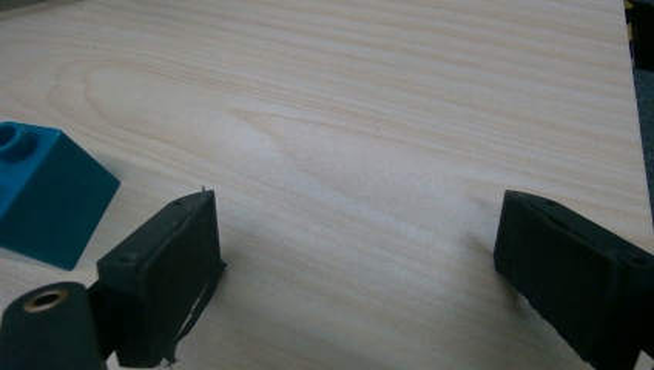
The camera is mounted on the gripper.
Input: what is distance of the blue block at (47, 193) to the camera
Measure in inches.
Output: It's about 3.4 inches away.
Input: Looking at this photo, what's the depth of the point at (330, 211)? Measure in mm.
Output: It's about 108 millimeters away.
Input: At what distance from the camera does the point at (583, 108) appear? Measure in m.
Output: Depth: 0.128 meters.
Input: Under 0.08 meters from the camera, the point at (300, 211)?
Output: nope
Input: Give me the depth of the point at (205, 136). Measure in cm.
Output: That's 12.4 centimeters.
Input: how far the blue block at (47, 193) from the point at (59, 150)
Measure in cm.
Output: Close to 1.2 centimeters.
